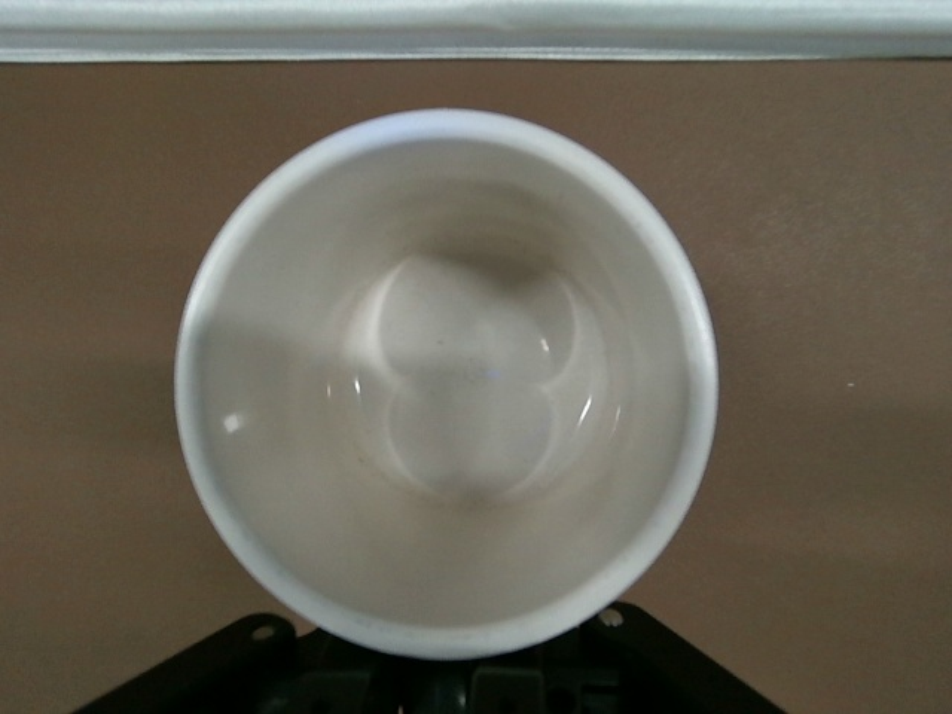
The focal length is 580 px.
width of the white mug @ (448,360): 9.3 cm.
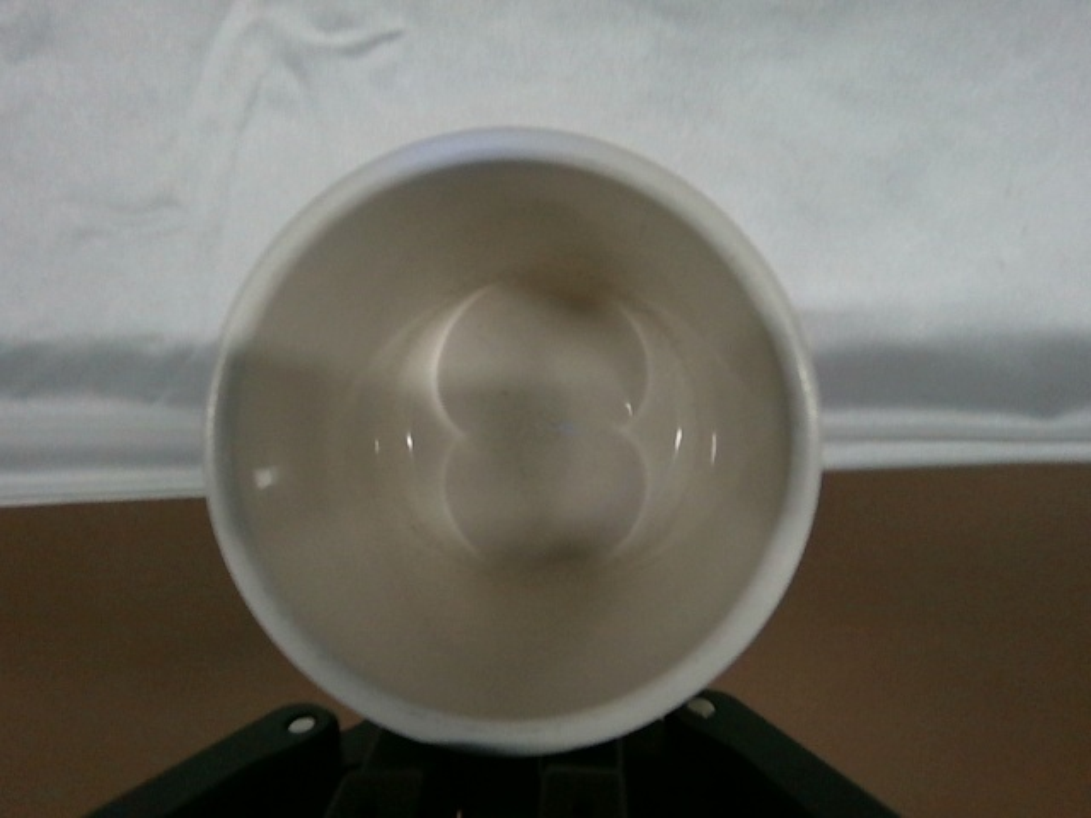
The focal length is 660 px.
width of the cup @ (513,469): 9.5 cm.
